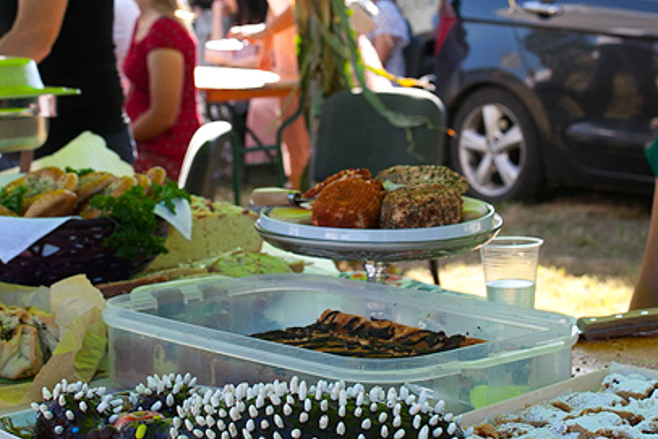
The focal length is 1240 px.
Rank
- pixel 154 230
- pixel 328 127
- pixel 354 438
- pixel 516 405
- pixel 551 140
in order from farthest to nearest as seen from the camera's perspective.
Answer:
pixel 551 140 > pixel 328 127 > pixel 154 230 > pixel 516 405 > pixel 354 438

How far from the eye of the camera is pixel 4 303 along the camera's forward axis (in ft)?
6.40

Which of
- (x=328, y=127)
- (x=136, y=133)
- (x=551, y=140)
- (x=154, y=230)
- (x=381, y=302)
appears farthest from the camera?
(x=551, y=140)

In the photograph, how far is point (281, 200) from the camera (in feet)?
6.75

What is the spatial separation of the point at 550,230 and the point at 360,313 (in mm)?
5410

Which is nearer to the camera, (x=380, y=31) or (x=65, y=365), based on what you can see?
(x=65, y=365)

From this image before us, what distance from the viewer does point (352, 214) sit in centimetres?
181

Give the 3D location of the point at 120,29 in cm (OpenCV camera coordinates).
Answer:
(-92, -83, 541)

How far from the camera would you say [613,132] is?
6962 mm

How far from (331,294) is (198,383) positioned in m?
0.33

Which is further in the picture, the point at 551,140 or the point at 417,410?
the point at 551,140

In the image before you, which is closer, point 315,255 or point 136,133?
point 315,255

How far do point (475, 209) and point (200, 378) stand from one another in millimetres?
636

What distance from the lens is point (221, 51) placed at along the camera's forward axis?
290 inches

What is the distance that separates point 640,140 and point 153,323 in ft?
18.6

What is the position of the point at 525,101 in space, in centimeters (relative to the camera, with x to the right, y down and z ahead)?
(118, -71, 745)

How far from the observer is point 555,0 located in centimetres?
720

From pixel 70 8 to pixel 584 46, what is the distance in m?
4.26

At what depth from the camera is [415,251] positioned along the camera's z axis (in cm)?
177

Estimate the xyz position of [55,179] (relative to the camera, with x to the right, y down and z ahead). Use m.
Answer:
(-0.48, -0.07, 2.18)

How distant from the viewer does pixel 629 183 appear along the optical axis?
7.08m

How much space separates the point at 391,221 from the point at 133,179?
678 millimetres

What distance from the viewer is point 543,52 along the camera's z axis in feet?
23.7
